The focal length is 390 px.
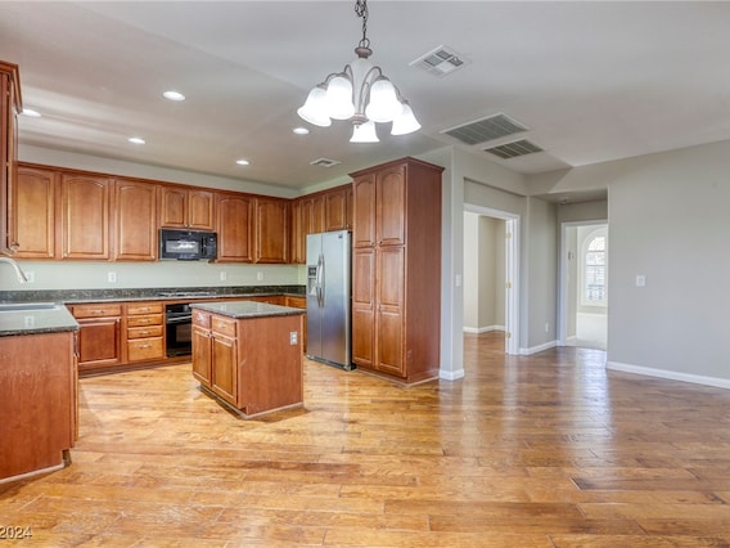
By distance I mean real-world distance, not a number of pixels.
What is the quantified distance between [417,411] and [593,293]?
9.50 m

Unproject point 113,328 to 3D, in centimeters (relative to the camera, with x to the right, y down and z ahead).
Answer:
(-302, 66, 471)

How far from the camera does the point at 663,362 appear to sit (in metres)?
4.58

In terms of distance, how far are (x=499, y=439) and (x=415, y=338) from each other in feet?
5.11

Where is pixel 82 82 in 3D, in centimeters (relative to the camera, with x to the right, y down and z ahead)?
(-216, -147, 301)

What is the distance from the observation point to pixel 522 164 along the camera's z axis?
5.17 m

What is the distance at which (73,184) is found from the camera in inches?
188

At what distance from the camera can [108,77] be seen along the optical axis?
9.61 feet

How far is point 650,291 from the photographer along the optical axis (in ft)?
15.4

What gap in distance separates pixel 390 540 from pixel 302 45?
2827 millimetres

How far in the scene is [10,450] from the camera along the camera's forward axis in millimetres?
2287

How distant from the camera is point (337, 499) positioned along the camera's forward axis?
2.11 meters

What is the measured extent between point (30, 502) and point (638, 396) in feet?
15.9

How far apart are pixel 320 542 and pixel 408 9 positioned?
2735 mm

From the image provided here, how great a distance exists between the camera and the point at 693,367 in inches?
172

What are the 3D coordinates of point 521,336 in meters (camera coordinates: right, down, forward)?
(2.36, 0.94, 5.84)

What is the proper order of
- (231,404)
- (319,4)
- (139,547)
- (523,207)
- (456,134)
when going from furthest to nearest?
1. (523,207)
2. (456,134)
3. (231,404)
4. (319,4)
5. (139,547)

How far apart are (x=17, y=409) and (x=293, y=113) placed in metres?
2.95

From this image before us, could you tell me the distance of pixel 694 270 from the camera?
14.4 ft

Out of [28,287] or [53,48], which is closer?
[53,48]

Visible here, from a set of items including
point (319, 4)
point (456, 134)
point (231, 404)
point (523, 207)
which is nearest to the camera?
point (319, 4)

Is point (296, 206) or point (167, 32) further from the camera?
point (296, 206)

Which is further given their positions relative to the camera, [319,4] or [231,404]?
[231,404]
